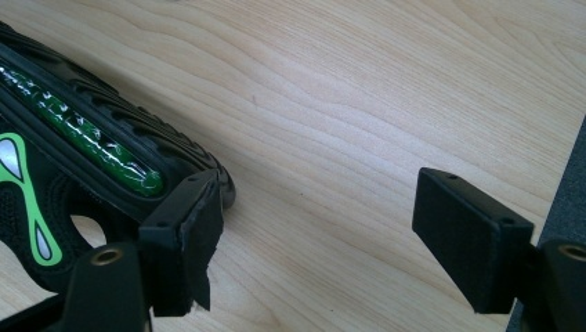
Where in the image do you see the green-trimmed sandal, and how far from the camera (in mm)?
(62, 187), 116 mm

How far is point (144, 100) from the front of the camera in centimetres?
19.0

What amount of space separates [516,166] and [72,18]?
30.4cm

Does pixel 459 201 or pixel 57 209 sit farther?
pixel 57 209

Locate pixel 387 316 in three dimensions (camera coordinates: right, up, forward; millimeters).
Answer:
(50, -78, 156)

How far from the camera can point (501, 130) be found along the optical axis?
0.18 metres

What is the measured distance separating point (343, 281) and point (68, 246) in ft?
0.41

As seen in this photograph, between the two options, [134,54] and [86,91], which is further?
[134,54]

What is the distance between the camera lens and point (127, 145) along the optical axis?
0.352 feet

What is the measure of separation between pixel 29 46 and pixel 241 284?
143 millimetres

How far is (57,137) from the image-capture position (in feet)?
0.36

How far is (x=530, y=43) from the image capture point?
0.20m

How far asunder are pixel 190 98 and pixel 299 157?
0.08 metres

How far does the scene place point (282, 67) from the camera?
19.4 centimetres

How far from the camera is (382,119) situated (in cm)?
18.4

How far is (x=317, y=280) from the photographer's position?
161 millimetres

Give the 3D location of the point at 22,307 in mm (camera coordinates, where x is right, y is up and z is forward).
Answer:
(-143, -76, 159)

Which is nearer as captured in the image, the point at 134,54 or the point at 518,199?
the point at 518,199
